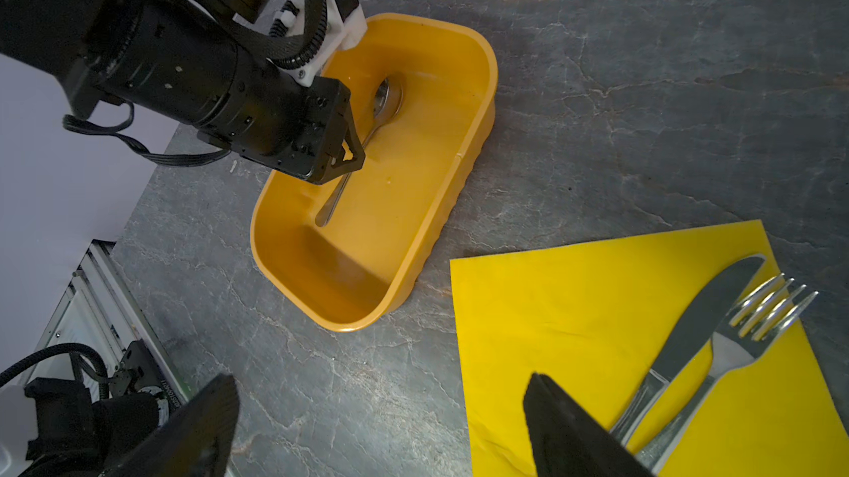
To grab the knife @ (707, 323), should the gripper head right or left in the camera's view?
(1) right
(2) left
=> (1)
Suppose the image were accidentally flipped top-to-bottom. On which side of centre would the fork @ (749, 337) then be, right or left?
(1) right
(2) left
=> (1)
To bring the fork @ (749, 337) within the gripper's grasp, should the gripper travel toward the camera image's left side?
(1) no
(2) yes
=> (1)
